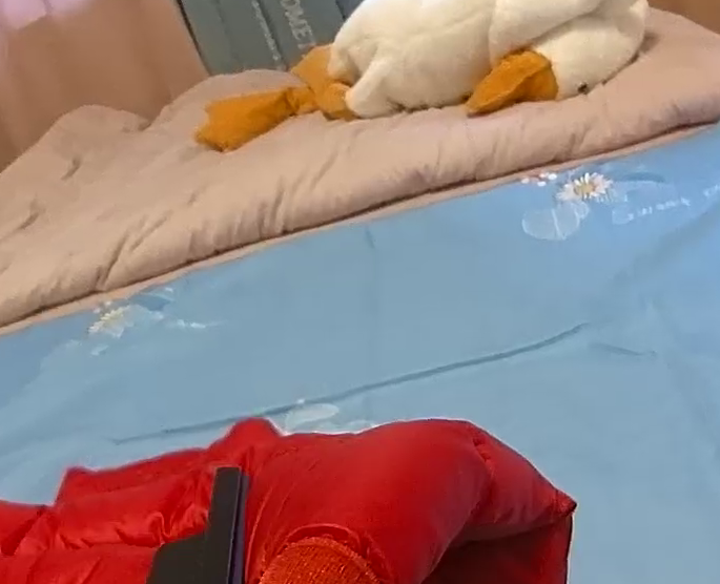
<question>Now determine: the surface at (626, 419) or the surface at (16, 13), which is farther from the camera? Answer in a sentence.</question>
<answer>Between the surface at (16, 13) and the surface at (626, 419), the one that lies farther from the camera is the surface at (16, 13).</answer>
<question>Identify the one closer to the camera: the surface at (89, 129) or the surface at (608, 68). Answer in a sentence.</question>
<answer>Comparing how far the surface at (89, 129) and the surface at (608, 68) are from the camera, the nearer is the surface at (608, 68).</answer>
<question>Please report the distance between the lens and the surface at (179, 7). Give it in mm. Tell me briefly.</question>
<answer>The surface at (179, 7) is at a depth of 1363mm.</answer>
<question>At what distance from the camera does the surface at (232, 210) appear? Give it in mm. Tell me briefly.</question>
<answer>The camera is separated from the surface at (232, 210) by 833mm.</answer>
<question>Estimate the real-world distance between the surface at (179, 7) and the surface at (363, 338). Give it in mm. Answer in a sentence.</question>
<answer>A straight line from the surface at (179, 7) to the surface at (363, 338) would be 1133mm long.</answer>
